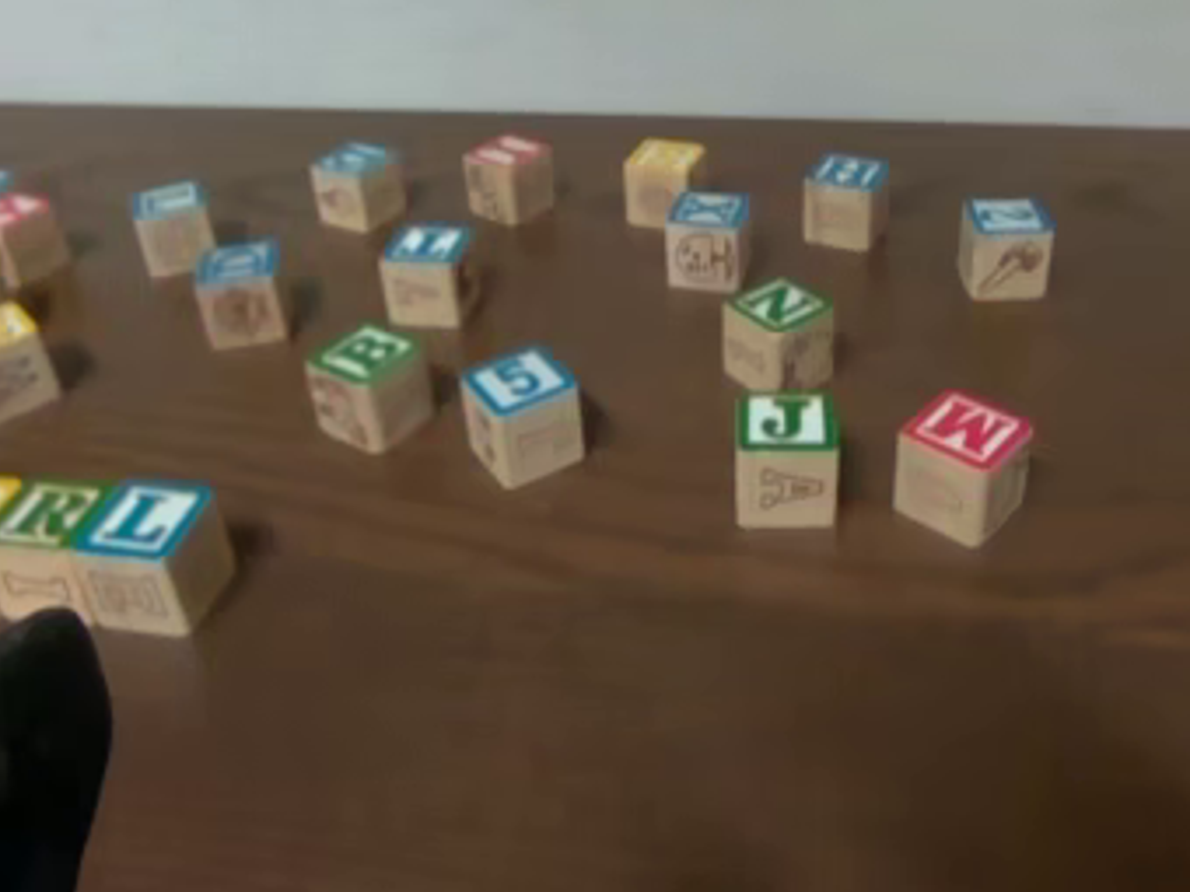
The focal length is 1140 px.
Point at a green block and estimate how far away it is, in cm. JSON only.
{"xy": [785, 425], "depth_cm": 34.5}
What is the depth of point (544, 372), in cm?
37.4
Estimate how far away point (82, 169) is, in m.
0.606
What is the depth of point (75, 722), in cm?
8.8
